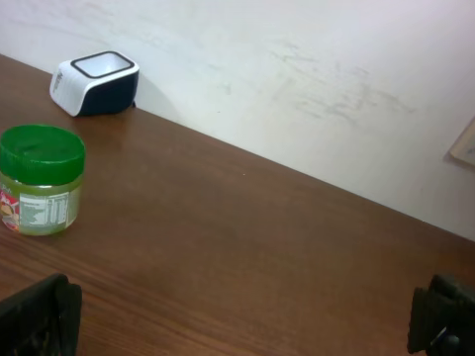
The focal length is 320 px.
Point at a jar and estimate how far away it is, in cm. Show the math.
Pixel: (42, 149)
Edges: (41, 125), (41, 234)
Span in the image = 234 − 125 = 109 px
True span ≈ 10.0 cm
Distance from the camera = focal length × true span / span in the image = 320 × 10.0 / 109 = 29.4 cm
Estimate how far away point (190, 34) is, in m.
0.562
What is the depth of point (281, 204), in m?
0.506
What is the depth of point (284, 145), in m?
0.624
